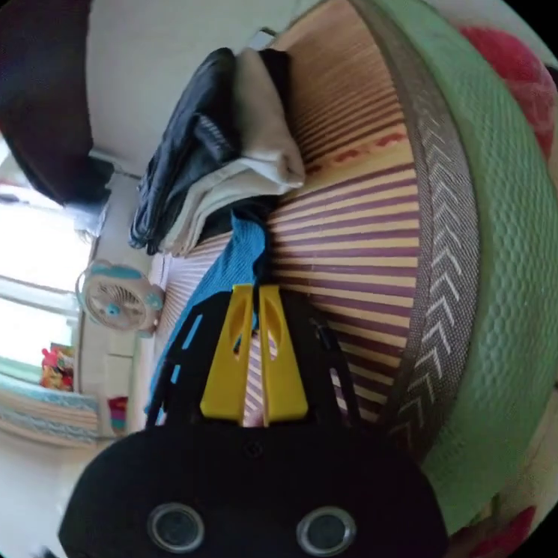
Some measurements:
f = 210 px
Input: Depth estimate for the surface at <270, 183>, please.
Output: ~19.8 centimetres.
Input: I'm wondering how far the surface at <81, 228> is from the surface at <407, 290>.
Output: ~229.1 centimetres.
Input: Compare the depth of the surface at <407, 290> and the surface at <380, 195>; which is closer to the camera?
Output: The surface at <407, 290>.
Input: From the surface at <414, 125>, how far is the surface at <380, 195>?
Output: ~6.8 centimetres.
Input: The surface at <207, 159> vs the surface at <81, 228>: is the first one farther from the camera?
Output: No.
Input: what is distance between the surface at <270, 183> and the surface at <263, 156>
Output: ~4.6 centimetres.
